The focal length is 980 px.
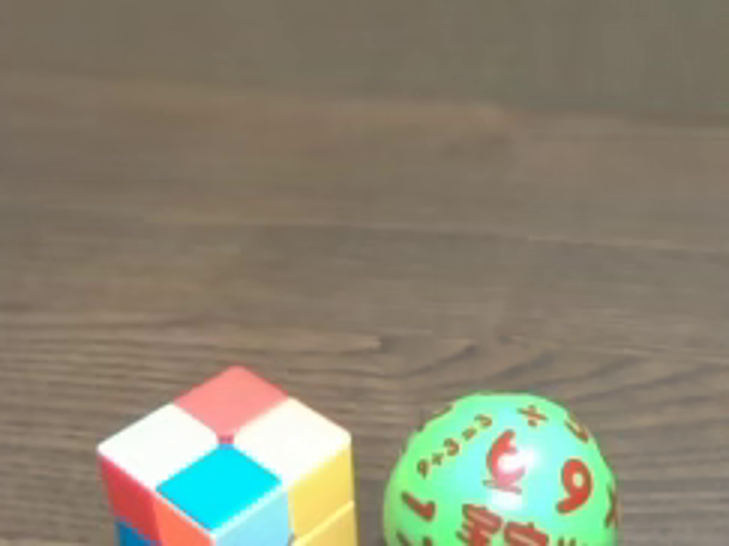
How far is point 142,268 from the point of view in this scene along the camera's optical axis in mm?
456

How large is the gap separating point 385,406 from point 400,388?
1.2 cm

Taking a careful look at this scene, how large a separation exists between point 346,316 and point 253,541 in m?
0.165

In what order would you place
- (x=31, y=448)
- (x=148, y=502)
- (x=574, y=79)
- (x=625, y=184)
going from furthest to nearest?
(x=574, y=79)
(x=625, y=184)
(x=31, y=448)
(x=148, y=502)

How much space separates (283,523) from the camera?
267mm

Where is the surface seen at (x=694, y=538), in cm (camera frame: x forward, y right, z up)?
(29.8, 10.6, -8.6)

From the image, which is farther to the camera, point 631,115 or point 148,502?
point 631,115

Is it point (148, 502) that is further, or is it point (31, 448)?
point (31, 448)

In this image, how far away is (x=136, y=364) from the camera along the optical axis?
1.294 ft

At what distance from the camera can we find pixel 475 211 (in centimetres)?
48.9

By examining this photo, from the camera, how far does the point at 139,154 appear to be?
1.828 feet

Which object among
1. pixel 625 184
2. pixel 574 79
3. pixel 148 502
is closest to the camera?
pixel 148 502

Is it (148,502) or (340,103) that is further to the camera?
(340,103)

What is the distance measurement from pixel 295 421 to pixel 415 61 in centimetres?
36.0

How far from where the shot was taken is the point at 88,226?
1.608ft

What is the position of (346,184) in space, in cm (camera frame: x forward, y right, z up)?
(51.9, -0.7, 4.6)

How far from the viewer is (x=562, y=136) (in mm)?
560

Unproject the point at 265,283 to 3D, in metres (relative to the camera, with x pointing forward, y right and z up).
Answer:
(0.439, -0.041, -0.005)

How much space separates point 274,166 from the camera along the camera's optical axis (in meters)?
0.539

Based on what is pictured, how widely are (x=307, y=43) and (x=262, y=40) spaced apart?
0.090 feet

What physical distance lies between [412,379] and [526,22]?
27.8 centimetres

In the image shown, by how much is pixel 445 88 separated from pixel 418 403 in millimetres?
288

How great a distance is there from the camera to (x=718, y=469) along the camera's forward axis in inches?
12.76
